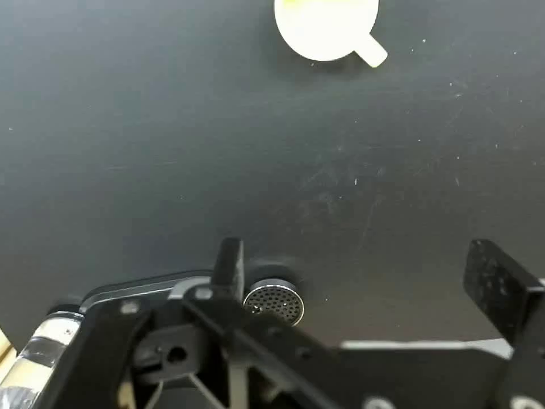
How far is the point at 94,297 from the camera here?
0.66 m

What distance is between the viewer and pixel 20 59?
1.560 ft

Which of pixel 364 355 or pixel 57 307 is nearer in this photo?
pixel 364 355

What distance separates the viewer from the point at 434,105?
19.08 inches

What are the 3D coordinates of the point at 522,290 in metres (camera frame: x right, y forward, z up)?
(0.076, 0.125, -0.026)

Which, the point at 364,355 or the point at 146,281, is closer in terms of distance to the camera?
the point at 364,355

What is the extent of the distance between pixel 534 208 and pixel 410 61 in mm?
278

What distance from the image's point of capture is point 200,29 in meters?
0.45

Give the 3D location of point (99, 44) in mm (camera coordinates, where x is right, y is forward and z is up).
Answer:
(-191, 464, 177)

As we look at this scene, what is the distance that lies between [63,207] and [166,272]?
0.17 meters

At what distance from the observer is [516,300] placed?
0.415 feet

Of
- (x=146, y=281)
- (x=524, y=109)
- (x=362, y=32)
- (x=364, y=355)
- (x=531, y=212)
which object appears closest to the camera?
(x=364, y=355)

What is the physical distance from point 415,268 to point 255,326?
0.57 m

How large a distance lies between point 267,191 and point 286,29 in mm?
238

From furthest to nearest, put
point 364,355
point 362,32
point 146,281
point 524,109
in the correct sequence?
point 146,281, point 524,109, point 362,32, point 364,355

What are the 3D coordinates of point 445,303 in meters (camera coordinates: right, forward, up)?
(0.274, 0.654, -0.156)

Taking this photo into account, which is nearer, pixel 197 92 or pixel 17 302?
pixel 197 92

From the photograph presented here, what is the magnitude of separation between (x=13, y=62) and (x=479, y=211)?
60.4 centimetres

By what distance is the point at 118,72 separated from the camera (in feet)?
1.57

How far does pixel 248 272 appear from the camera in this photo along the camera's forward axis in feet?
2.07

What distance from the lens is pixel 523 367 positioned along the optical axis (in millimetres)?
78

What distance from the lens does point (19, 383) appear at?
1.876 ft

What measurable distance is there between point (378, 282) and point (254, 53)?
14.95 inches
